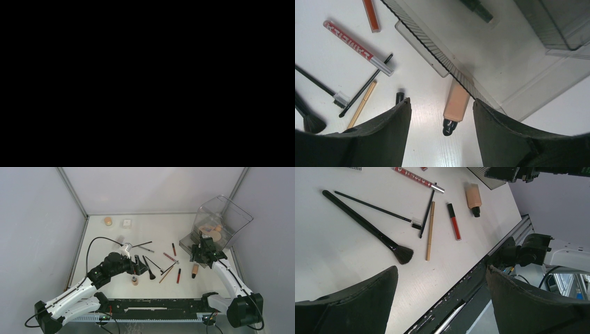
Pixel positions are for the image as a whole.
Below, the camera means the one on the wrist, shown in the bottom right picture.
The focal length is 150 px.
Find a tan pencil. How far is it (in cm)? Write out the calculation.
Position in the image: (430, 233)
Edge pixels: (427, 260), (433, 201)
Size in pixels = √((433 − 427)² + (260 − 201)²) = 59 px
Real size ≈ 15.2 cm
Depth = focal length × real size / size in pixels = 150 × 15.2 / 59 = 38.6 cm
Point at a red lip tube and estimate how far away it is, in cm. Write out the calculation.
Position in the image: (454, 222)
Edge pixels: (449, 203), (458, 240)
Size in pixels = √((458 − 449)² + (240 − 203)²) = 38 px
Real size ≈ 10.4 cm
Depth = focal length × real size / size in pixels = 150 × 10.4 / 38 = 41.1 cm
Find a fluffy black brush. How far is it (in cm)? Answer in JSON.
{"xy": [364, 224], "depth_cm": 27.8}
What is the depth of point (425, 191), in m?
0.376
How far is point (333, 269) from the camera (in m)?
0.249
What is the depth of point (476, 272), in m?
0.448
